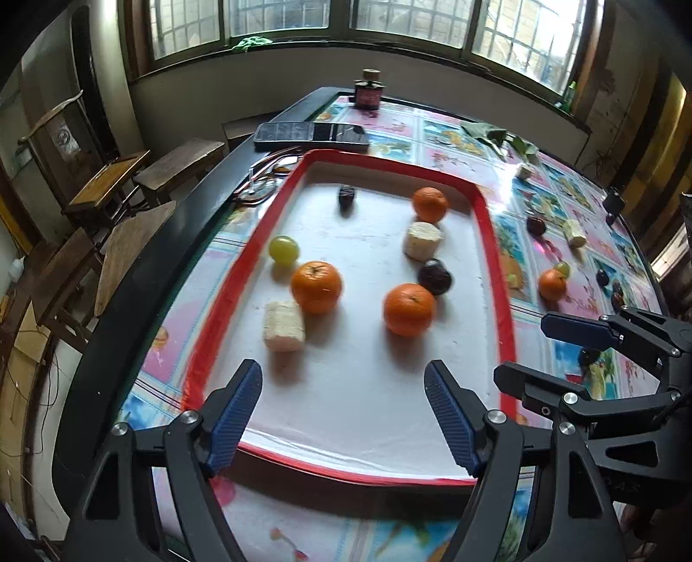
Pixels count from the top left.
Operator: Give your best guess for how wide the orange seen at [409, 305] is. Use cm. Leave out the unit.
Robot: 3.4
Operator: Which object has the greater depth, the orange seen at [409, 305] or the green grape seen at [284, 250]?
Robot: green grape
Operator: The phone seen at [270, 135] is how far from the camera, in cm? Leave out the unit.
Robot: 32.0
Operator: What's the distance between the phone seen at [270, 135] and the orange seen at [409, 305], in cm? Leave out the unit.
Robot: 31.4
